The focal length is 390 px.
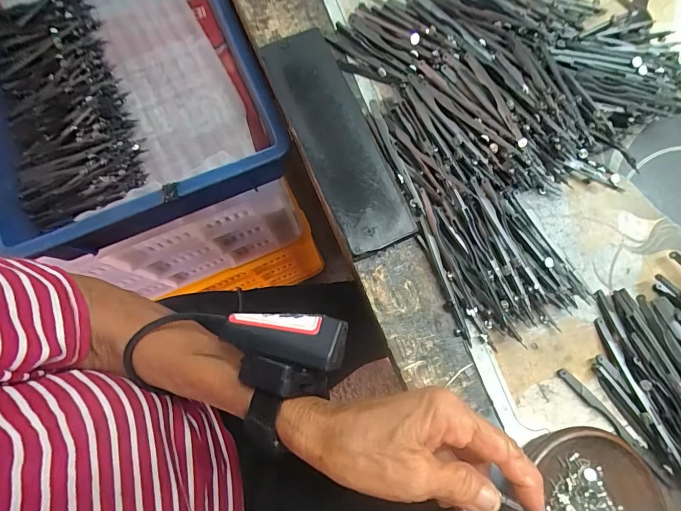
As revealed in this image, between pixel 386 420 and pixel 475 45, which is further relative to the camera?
pixel 475 45

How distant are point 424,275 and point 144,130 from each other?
36.9 centimetres

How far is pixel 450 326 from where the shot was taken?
299 mm

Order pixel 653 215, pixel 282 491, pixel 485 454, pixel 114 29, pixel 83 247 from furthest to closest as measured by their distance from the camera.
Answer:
pixel 114 29
pixel 83 247
pixel 282 491
pixel 653 215
pixel 485 454

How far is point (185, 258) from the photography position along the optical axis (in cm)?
60.2

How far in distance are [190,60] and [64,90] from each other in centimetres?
13.9

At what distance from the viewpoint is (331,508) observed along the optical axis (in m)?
0.36

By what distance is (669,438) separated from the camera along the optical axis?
25.6 centimetres

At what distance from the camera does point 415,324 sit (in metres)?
0.30

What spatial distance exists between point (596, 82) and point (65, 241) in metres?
0.50

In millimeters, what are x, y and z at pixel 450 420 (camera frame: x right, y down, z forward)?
(58, 86, 198)

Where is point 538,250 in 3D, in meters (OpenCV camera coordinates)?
(0.159, -0.004, 0.299)

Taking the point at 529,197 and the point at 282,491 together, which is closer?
the point at 529,197

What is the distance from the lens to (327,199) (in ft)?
1.03

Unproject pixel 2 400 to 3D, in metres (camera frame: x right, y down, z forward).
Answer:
(-0.179, 0.077, 0.218)

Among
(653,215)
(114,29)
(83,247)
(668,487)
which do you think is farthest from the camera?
(114,29)

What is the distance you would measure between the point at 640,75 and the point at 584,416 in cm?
28.8

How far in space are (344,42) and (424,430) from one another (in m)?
0.33

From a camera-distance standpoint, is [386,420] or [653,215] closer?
[386,420]

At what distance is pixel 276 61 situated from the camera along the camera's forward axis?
35.1 centimetres

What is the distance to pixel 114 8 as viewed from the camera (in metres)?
0.49

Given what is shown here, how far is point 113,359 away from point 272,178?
23.9 cm

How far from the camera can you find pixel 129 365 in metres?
0.27
